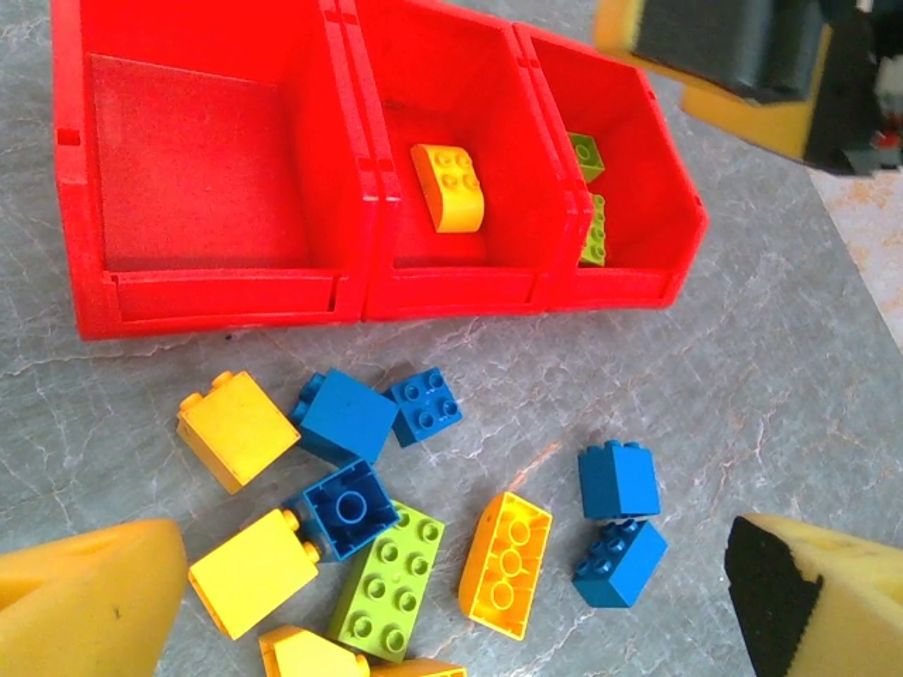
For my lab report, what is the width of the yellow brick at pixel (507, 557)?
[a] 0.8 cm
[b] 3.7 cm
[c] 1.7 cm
b
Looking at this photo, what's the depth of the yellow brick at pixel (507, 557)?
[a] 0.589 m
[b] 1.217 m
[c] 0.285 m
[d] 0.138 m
c
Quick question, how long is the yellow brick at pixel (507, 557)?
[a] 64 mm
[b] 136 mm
a
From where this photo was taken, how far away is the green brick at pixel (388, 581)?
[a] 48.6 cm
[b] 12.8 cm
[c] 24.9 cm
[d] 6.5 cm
c
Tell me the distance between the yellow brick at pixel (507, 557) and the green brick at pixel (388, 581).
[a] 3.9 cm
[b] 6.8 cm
b
